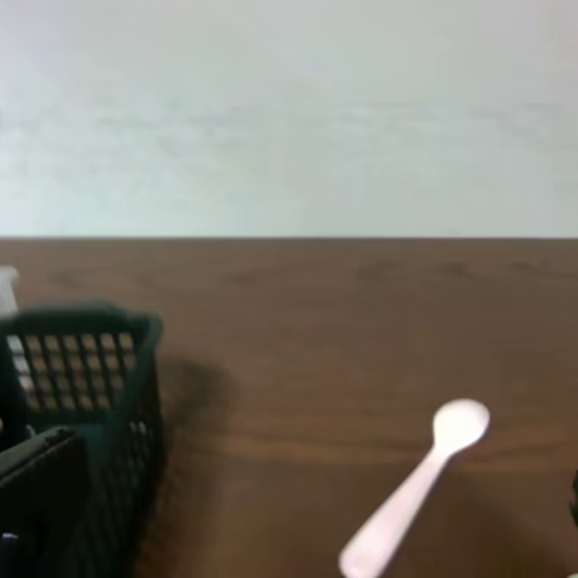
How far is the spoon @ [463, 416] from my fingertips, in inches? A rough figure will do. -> 11
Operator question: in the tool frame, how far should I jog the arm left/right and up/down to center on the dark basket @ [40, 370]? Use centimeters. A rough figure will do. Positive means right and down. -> -19, 12
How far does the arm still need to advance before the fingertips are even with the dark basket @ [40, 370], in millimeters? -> 219
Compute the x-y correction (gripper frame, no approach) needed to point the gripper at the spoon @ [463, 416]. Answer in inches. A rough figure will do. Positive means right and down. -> 4, 6
